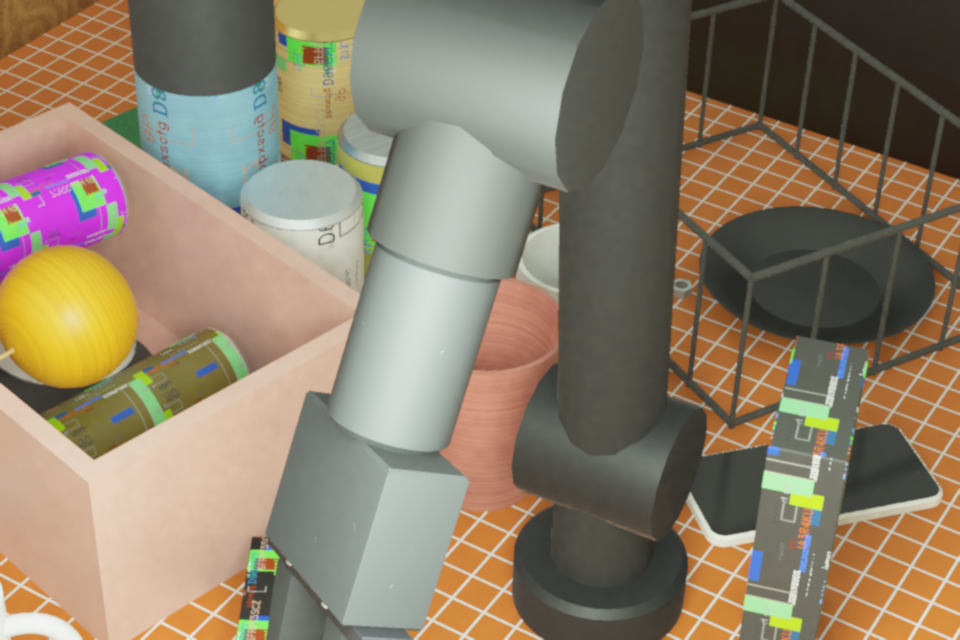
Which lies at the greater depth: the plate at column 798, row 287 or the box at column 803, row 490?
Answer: plate
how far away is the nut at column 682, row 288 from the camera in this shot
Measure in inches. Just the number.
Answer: 51.1
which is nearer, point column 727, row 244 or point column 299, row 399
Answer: point column 299, row 399
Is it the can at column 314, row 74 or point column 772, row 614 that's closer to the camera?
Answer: point column 772, row 614
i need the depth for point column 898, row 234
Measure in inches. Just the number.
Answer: 45.8
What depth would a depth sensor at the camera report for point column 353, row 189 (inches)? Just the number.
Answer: 46.6
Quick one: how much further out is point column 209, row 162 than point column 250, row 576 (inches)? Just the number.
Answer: 6.7
